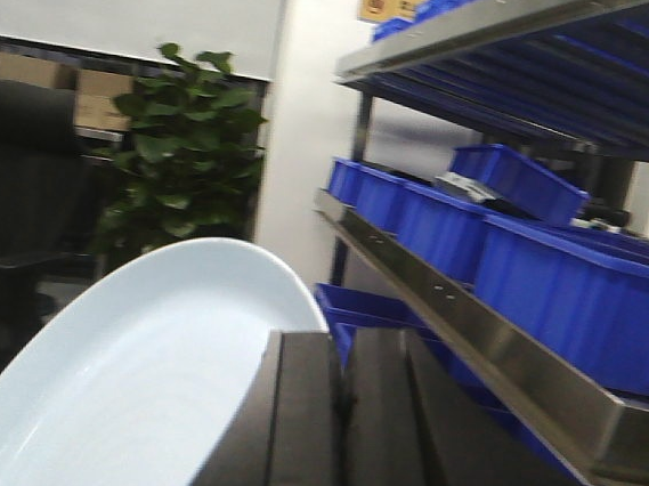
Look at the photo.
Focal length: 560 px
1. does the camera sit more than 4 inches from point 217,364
Yes.
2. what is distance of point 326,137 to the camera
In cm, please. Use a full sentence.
In camera coordinates, point 326,137 has a depth of 263.3 centimetres.
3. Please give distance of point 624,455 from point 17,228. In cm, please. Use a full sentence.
The Euclidean distance from point 624,455 to point 17,228 measures 200.4 centimetres.
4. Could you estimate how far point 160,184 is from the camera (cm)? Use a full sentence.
The camera is separated from point 160,184 by 288.2 centimetres.
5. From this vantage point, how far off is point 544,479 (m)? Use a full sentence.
The camera is separated from point 544,479 by 0.071 metres.
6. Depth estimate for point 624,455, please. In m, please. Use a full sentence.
In this image, the depth of point 624,455 is roughly 0.653 metres.
